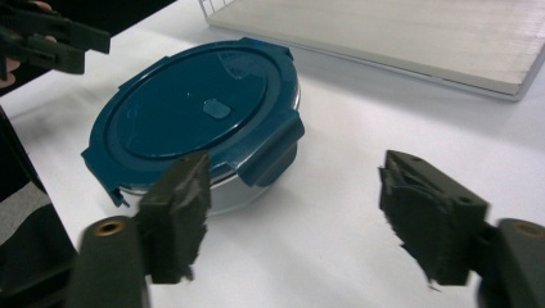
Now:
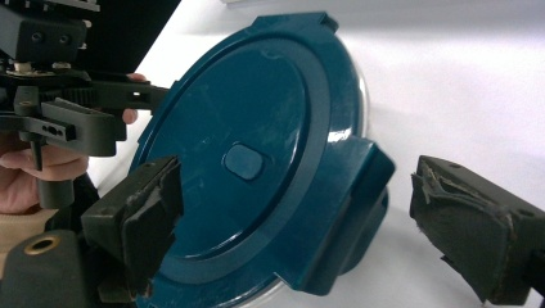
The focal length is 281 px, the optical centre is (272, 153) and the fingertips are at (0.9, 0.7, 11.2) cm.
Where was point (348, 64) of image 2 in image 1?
[295, 79]
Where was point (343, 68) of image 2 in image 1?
[292, 79]
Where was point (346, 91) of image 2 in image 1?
[291, 90]
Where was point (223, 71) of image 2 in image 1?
[210, 60]
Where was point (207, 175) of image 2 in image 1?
[188, 114]
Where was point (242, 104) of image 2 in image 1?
[221, 82]
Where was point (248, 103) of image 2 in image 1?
[226, 82]
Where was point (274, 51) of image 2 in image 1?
[251, 59]
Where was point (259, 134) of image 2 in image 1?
[230, 97]
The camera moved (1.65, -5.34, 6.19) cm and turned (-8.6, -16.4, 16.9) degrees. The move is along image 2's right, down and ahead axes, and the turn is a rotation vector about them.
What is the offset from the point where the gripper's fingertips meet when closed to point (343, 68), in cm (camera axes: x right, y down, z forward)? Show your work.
Match in image 1: (292, 79)
Lens distortion: small
Without the rotation = (292, 79) rotated by (8.6, 16.4, -16.9) degrees = (347, 11)
Parallax in y = 11 − 68 = -57 px
Pixels from centre = 11 − 153 = -142 px
Depth = (focal length × move down − pixels from centre × move ahead) ÷ parallax = (281 × (-5.34) − (-142) × 6.19) ÷ (-57) = (-1500.54 − (-878.98)) ÷ (-57) = -621.56 ÷ (-57) = 10.9 cm
Right of the camera = (x − centre x) × depth ÷ focal length = (343 − 272) × 10.9 ÷ 281 = 2.8 cm
Down from the camera = (y − centre y) × depth ÷ focal length = (68 − 153) × 10.9 ÷ 281 = -3.3 cm
From the fingertips = (right, down, depth) − fingertips = (2.8, -3.3, 10.9) − (0.9, 0.7, 11.2) = (1.9, -4.0, -0.3) cm
Between the fingers? no
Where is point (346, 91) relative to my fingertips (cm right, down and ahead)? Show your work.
Match in image 1: (291, 90)
Lens distortion: small
Without the rotation = (291, 90) rotated by (8.6, 16.4, -16.9) degrees = (349, 24)
Parallax in y = 24 − 91 = -67 px
Pixels from centre = 24 − 153 = -129 px
Depth = (focal length × move down − pixels from centre × move ahead) ÷ parallax = (281 × (-5.34) − (-129) × 6.19) ÷ (-67) = (-1500.54 − (-798.51)) ÷ (-67) = -702.03 ÷ (-67) = 10.5 cm
Right of the camera = (x − centre x) × depth ÷ focal length = (346 − 272) × 10.5 ÷ 281 = 2.8 cm
Down from the camera = (y − centre y) × depth ÷ focal length = (91 − 153) × 10.5 ÷ 281 = -2.3 cm
From the fingertips = (right, down, depth) − fingertips = (2.8, -2.3, 10.5) − (0.9, 0.7, 11.2) = (1.9, -3.0, -0.7) cm
Between the fingers? no
